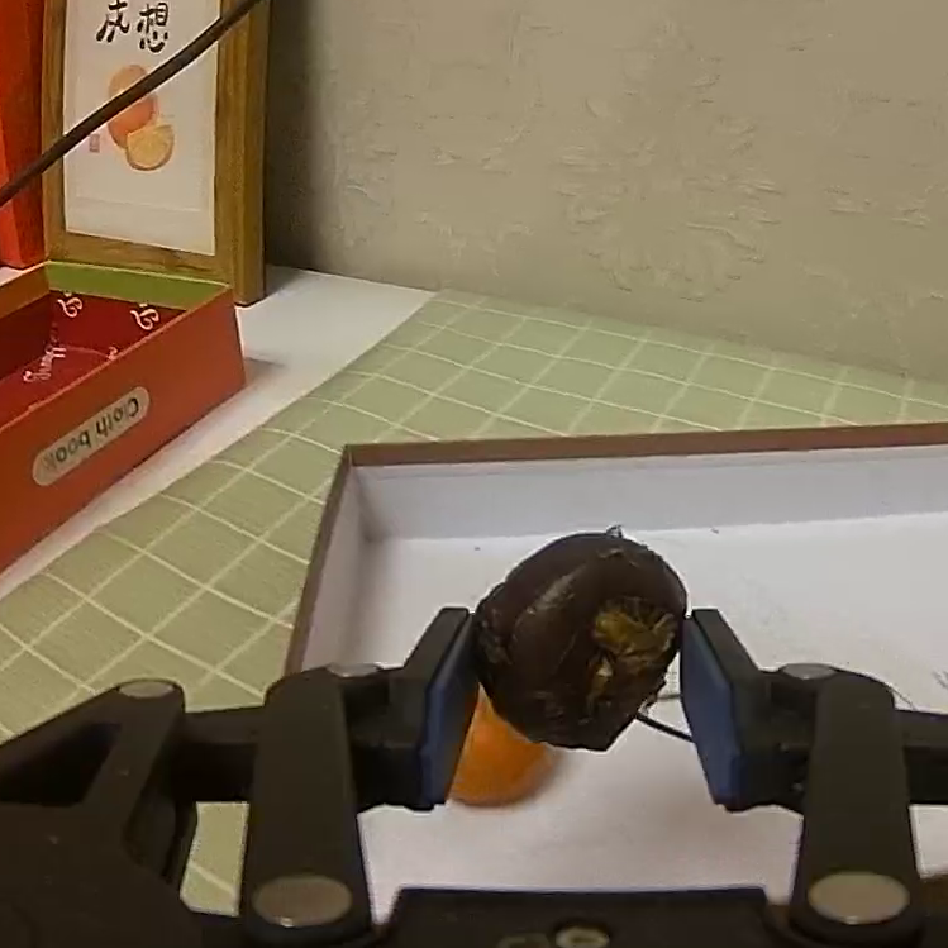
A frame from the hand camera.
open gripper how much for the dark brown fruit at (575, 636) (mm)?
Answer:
34 mm
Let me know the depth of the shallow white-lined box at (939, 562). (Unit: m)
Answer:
0.36 m
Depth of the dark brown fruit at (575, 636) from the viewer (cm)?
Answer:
14 cm
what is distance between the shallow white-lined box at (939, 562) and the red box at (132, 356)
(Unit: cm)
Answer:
37 cm
